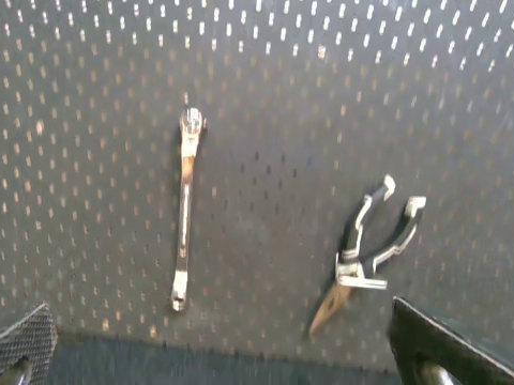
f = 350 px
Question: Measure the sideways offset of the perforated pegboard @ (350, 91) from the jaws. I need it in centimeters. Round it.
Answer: My estimate is 11 centimeters right.

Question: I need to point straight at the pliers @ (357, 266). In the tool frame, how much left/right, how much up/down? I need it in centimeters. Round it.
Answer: The gripper should go 13 centimeters right and 14 centimeters down.

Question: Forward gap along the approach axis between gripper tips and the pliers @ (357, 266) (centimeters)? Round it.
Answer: 21 centimeters.

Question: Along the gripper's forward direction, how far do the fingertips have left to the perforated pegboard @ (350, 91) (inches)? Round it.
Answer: 11 inches along the approach axis.

